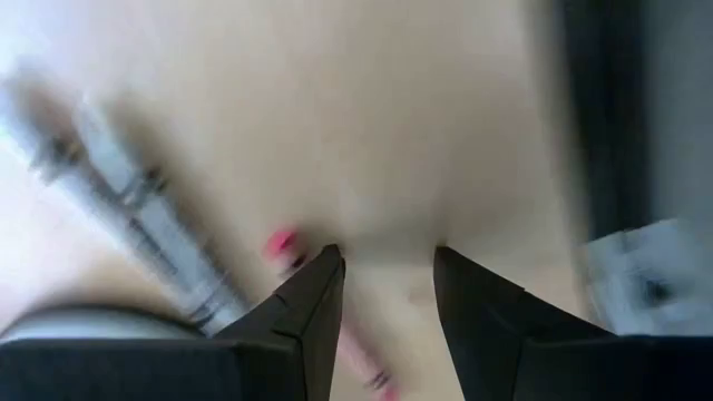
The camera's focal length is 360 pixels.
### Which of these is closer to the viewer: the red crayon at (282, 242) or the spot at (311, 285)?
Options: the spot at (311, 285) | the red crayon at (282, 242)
the spot at (311, 285)

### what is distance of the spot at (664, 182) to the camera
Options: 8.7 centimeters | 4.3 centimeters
8.7 centimeters

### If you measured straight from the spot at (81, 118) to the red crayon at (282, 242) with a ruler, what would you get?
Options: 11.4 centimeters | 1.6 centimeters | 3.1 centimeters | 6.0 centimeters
6.0 centimeters

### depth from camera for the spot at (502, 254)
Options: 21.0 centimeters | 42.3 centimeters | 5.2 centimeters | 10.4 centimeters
10.4 centimeters

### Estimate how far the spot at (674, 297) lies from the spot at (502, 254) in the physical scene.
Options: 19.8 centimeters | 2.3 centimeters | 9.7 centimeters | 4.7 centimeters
4.7 centimeters

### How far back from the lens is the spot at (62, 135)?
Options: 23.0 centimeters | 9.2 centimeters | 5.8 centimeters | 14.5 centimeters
9.2 centimeters

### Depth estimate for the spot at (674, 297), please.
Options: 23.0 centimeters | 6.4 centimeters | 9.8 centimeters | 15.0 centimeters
9.8 centimeters

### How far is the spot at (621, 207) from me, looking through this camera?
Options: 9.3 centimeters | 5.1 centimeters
9.3 centimeters

